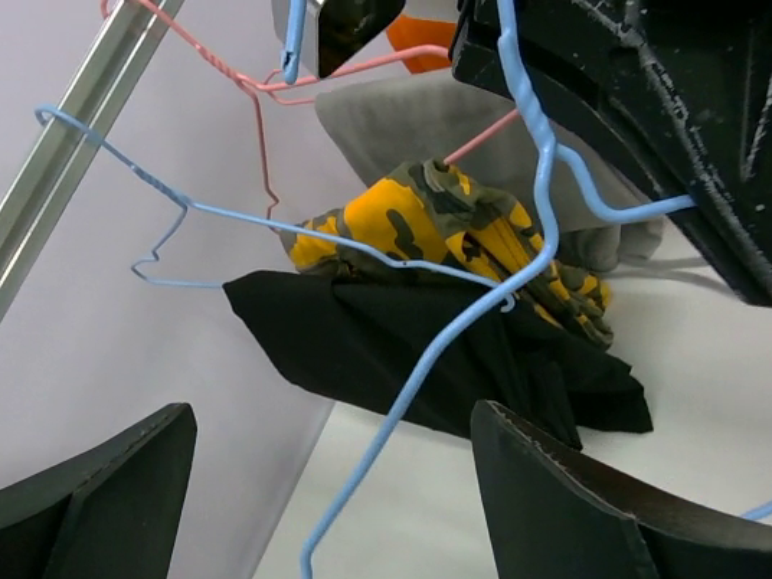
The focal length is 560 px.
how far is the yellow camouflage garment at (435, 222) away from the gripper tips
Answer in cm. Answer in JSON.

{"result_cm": 25.5}

